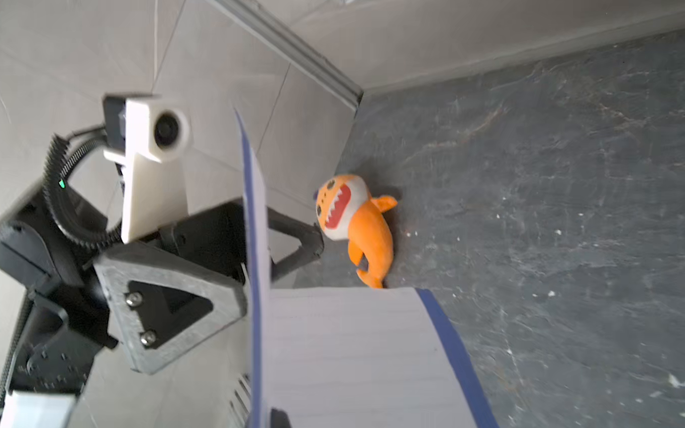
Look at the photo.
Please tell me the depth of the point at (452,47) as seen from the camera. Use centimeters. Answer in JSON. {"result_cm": 62.9}
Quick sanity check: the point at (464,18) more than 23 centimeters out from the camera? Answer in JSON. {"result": true}
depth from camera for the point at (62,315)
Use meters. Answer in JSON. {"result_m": 0.206}
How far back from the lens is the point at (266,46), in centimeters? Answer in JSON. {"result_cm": 72.7}
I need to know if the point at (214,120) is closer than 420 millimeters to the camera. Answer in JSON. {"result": false}
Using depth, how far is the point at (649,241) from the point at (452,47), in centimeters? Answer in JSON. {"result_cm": 38.4}
